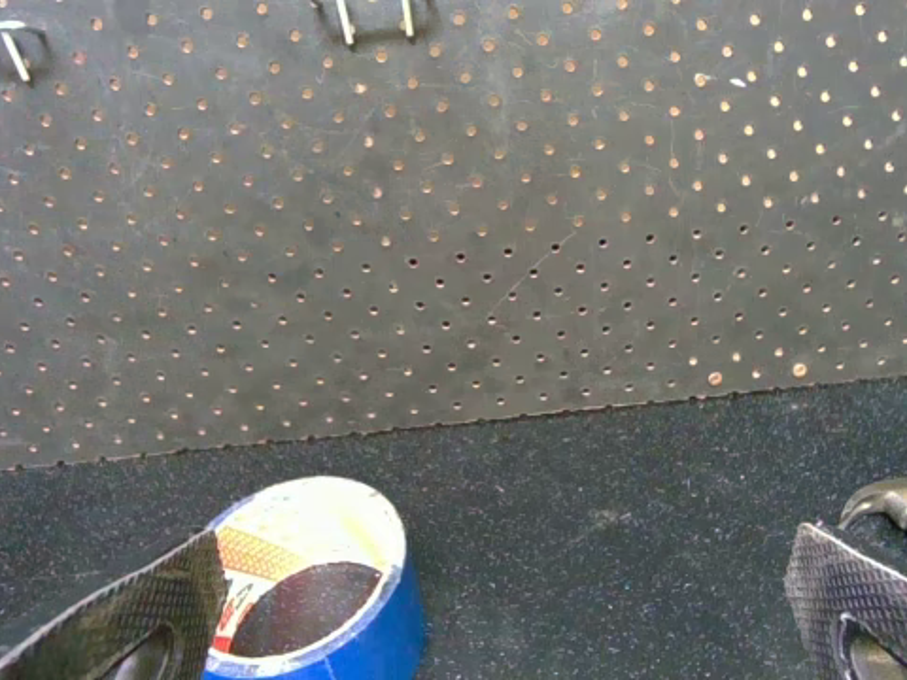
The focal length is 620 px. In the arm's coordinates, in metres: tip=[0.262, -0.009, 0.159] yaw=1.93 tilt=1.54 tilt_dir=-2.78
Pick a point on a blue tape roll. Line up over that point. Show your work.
Blue tape roll: pixel (314, 578)
Where the gripper would land: below the picture
Offset right in the picture ≈ -0.105 m
Offset up in the picture ≈ 0.121 m
Picture right, in the arm's axes = (cos(yaw), sin(yaw)) = (cos(1.93), sin(1.93)) = (-0.352, 0.936)
Picture up, in the arm's axes = (-sin(yaw), cos(yaw)) = (-0.936, -0.352)
Move = offset right * picture right + offset up * picture up = -0.105 * (-0.352, 0.936) + 0.121 * (-0.936, -0.352) = (-0.076, -0.141) m
Target = tip + move = (0.262, -0.009) + (-0.076, -0.141) = (0.186, -0.150) m
Distance to move = sqrt((-0.076)^2 + (-0.141)^2) = 0.160 m
Lined up before moving (within 0.02 m)? 0.160 >= 0.02, so no
